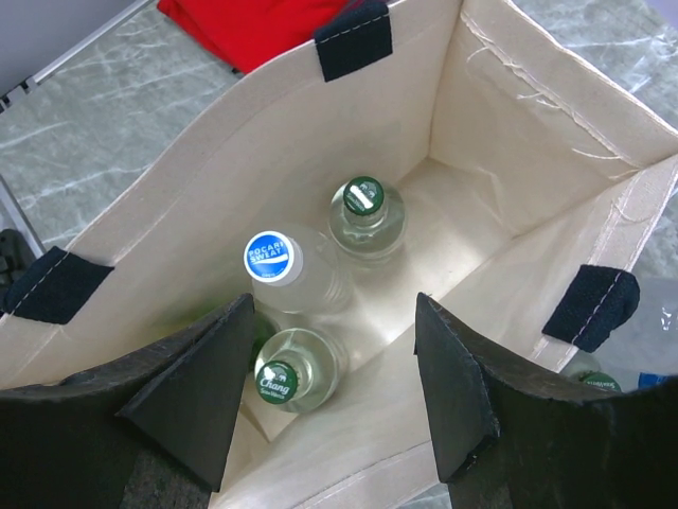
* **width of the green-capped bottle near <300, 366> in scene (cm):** 6.4
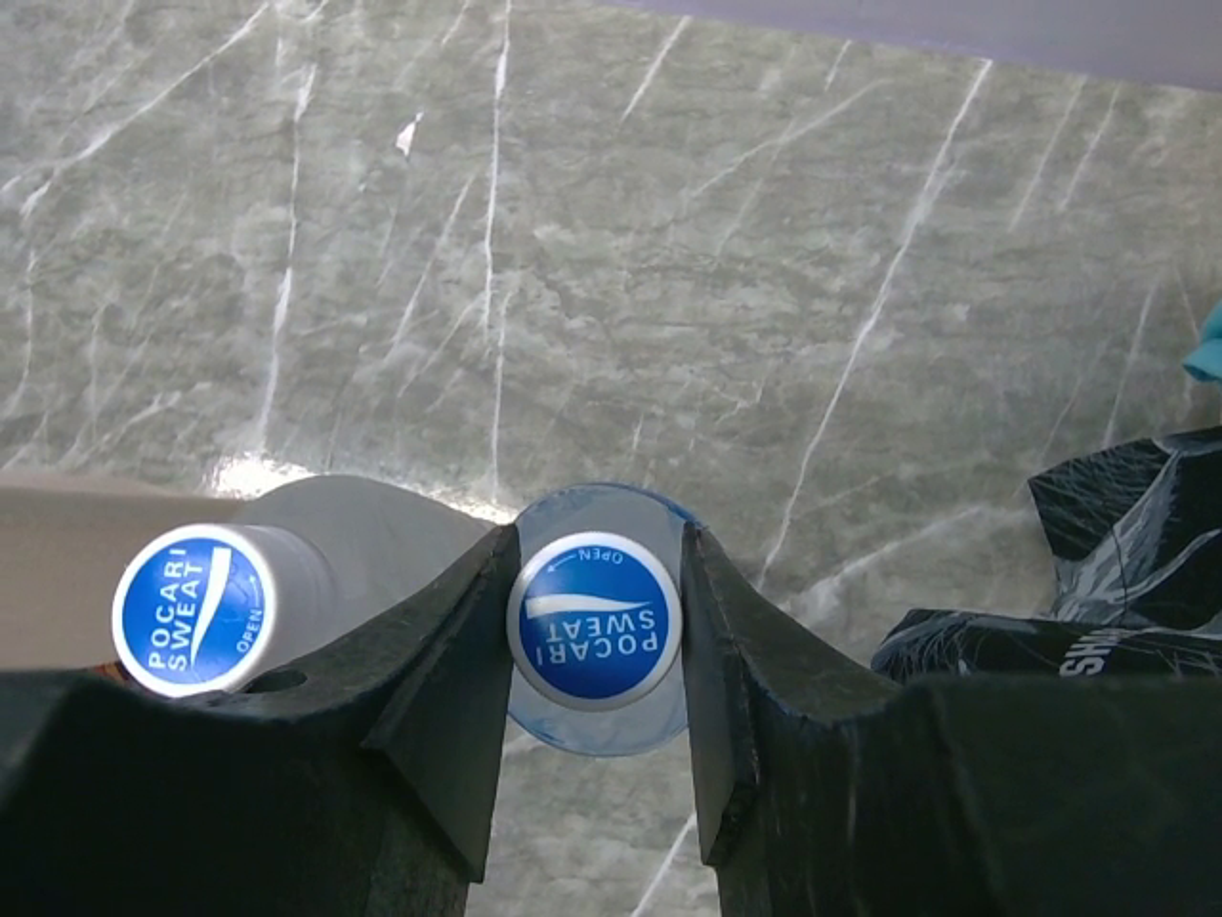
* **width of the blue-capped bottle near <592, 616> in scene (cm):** 2.9
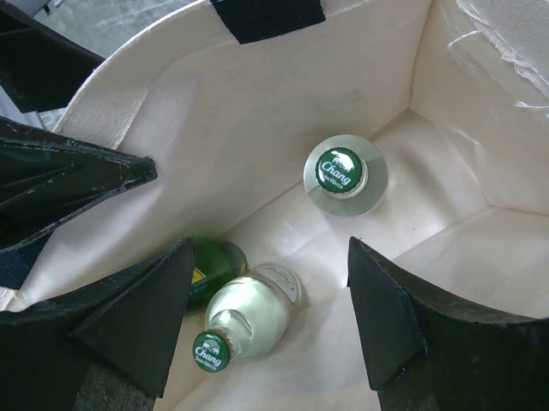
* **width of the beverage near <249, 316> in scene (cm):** 6.2
